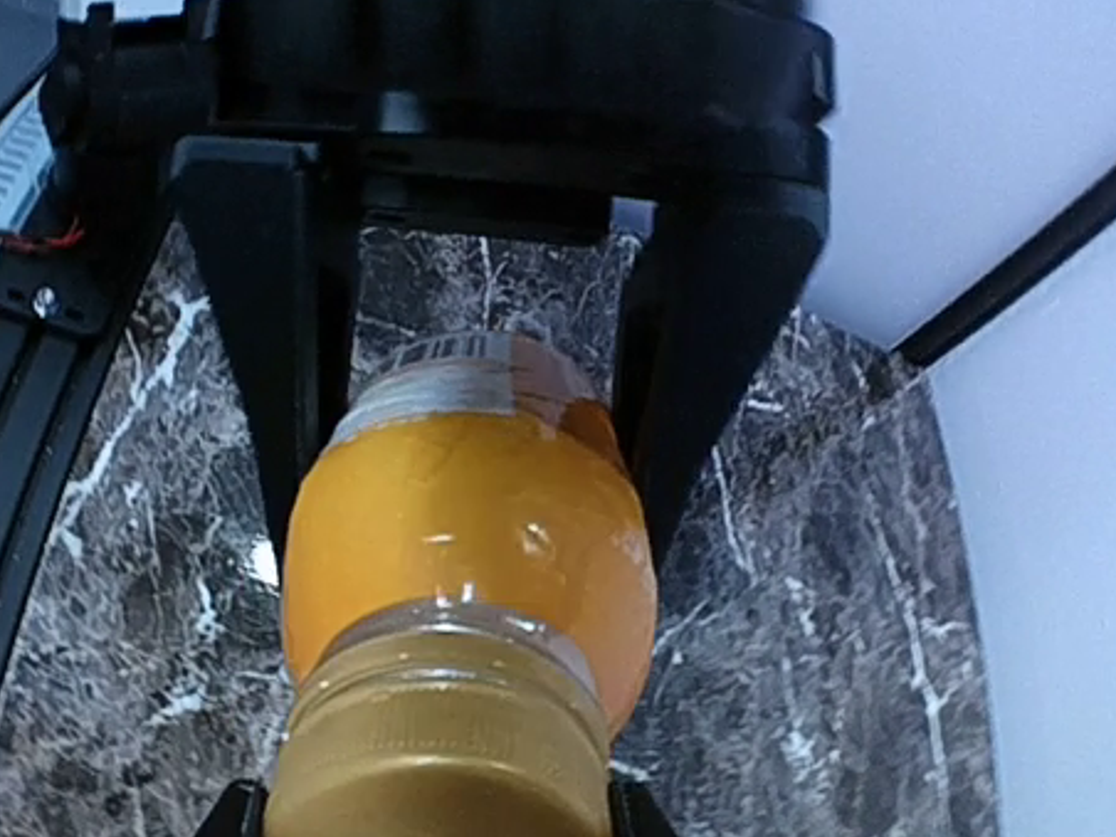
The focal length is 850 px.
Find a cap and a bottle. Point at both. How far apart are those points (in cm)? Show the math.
Cap: pixel (438, 813), depth: about 7.7 cm
Bottle: pixel (470, 566), depth: about 10.4 cm
Gap across the image: about 2.0 cm
Depth gap = 10.4 - 7.7 = 2.7 cm
Distance = sqrt(gap across the image^2 + depth gap^2) = sqrt(2.0^2 + 2.7^2) = 3.4 cm
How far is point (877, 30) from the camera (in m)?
0.534
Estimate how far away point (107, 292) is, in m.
0.440
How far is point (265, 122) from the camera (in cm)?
12.0
